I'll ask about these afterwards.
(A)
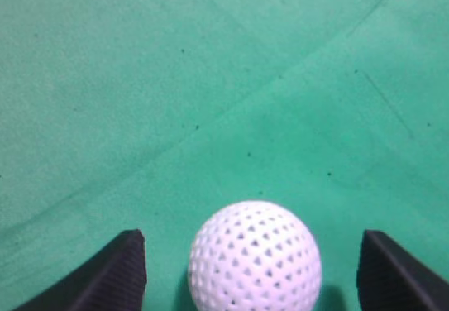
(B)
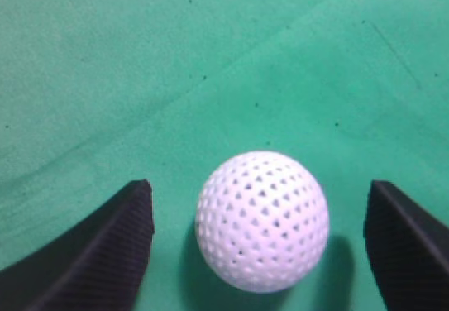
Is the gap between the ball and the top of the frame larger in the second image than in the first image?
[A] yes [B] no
B

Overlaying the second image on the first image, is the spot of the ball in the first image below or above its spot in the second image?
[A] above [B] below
B

